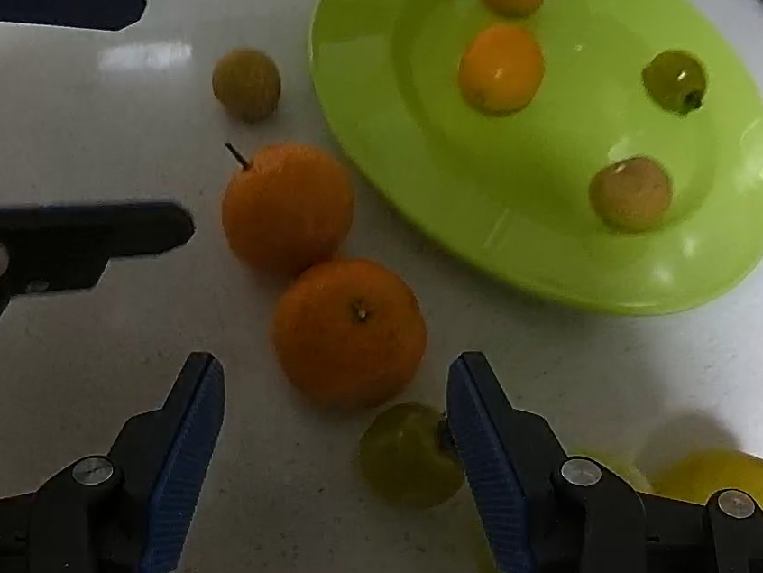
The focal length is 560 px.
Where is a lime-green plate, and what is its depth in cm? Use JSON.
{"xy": [495, 186], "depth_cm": 19.1}
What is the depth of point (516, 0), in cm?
23.1
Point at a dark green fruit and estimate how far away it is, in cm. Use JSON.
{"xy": [675, 80], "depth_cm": 20.8}
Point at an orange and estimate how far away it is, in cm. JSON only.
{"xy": [350, 333], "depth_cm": 13.6}
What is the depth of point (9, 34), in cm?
23.5
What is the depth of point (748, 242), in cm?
17.3
